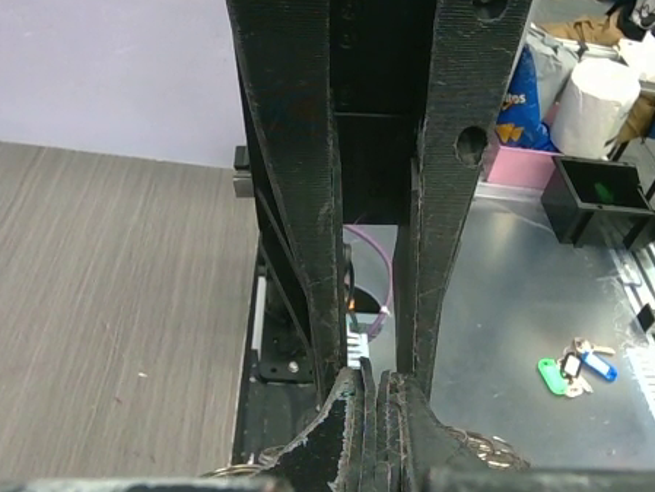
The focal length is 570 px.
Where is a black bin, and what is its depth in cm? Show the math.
Location: (591, 187)
Edge pixels: (541, 199), (649, 205)
Size in pixels = √((649 − 541)² + (205 − 199)²) = 108 px
Physical size ≈ 16.1 cm
Distance = focal length × physical size / size in pixels = 570 × 16.1 / 108 = 85.0 cm
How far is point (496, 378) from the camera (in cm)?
65.7
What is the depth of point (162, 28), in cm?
68.8
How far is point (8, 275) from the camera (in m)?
0.61
